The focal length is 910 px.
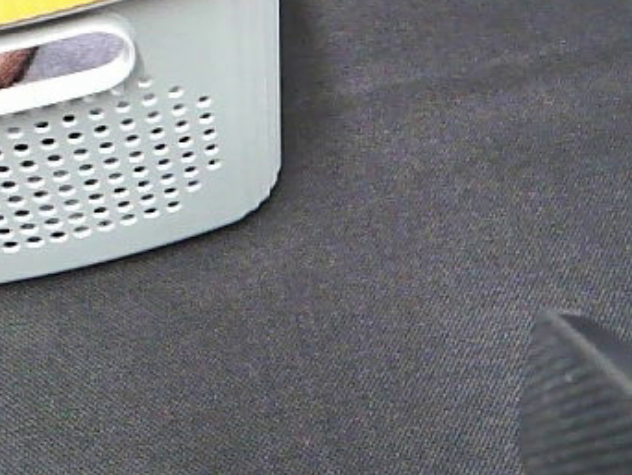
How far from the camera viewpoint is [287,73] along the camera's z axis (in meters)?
0.50

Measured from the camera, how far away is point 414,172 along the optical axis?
0.46 meters

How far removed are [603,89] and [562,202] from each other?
0.08 meters

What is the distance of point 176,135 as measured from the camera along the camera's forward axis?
365 mm

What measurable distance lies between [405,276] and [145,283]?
12.0 cm

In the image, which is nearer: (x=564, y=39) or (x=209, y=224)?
(x=209, y=224)

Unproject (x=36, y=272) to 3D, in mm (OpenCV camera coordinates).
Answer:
(-128, 16, 414)

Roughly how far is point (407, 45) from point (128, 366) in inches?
9.31

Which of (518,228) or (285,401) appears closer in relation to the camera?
(285,401)

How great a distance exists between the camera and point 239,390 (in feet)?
1.29

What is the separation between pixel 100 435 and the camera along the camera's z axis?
38.3 cm

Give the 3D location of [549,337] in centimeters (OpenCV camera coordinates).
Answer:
(2.8, 1.2, 11.6)

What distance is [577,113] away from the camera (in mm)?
476

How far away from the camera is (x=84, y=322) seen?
41.2cm

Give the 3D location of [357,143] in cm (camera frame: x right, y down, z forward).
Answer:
(2.1, -4.8, 46.8)

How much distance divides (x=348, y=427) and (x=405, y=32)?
0.770ft

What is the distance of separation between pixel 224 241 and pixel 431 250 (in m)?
0.10

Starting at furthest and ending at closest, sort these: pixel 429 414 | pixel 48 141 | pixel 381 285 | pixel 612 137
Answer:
pixel 612 137
pixel 381 285
pixel 429 414
pixel 48 141

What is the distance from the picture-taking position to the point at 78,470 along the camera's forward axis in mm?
375

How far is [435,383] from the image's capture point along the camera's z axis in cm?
39.5

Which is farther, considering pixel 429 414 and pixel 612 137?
pixel 612 137

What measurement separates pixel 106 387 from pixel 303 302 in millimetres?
94

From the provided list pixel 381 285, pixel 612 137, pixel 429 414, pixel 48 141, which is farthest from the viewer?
pixel 612 137
